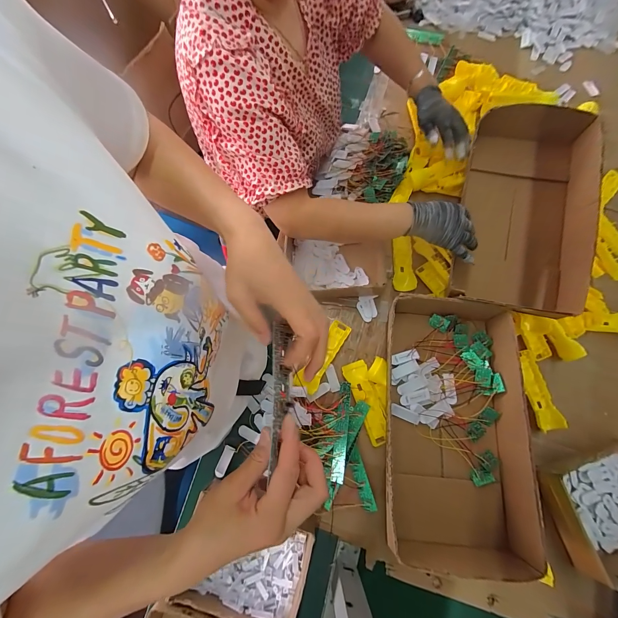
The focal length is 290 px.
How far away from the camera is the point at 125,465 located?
19.8cm

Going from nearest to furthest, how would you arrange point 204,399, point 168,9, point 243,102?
point 204,399
point 243,102
point 168,9

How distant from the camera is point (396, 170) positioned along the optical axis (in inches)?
26.84

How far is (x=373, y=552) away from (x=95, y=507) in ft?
1.734

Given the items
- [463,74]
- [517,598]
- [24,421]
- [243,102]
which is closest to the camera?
[24,421]

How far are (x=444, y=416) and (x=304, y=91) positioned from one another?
0.654m

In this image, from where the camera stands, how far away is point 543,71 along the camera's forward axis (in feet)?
2.801

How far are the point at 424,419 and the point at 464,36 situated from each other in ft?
3.589

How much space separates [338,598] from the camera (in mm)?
434

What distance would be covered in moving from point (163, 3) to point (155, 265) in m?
1.328

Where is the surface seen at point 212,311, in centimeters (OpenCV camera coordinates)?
(-9.0, 0.2, 27.2)

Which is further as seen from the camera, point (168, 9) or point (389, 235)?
point (168, 9)

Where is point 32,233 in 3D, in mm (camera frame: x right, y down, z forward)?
(-152, -42, 160)

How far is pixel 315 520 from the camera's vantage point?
53.6 cm

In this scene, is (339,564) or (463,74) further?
(463,74)

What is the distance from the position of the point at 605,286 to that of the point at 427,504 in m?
0.656

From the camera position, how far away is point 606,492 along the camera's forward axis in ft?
1.779

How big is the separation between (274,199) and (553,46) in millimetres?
1053

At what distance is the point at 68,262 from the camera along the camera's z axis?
0.579 feet

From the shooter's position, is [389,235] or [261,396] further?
[261,396]

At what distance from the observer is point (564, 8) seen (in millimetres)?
885

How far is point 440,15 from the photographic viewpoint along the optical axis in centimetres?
89.1

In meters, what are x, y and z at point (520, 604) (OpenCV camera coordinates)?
(0.363, 0.507, 0.501)
